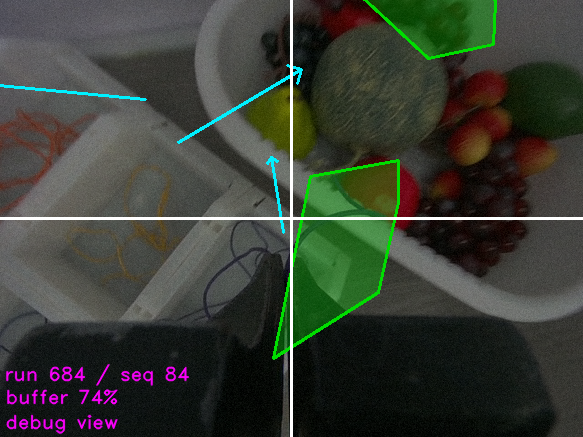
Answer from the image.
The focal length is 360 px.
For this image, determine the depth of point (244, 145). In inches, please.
9.2 inches.

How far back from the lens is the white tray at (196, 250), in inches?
11.4 inches.

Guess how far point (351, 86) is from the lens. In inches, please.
11.3 inches.

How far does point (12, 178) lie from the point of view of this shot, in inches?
14.0 inches.

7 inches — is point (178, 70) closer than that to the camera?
No.

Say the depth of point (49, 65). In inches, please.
13.5 inches.

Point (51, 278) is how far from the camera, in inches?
11.3 inches.

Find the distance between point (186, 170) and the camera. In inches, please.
14.7 inches.

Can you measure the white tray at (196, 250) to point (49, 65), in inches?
9.5 inches.

